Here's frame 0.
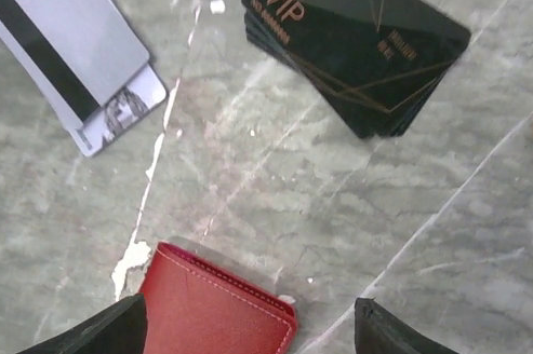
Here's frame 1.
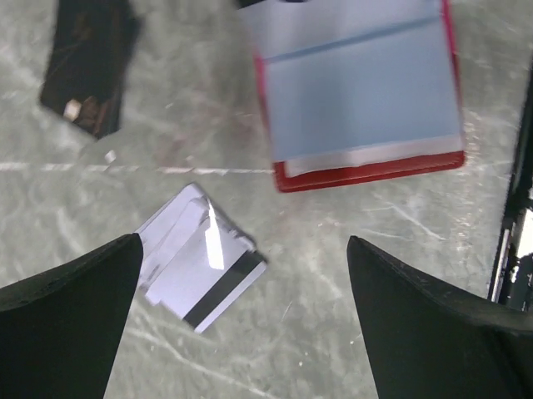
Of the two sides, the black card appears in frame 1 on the left.
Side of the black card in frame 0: right.
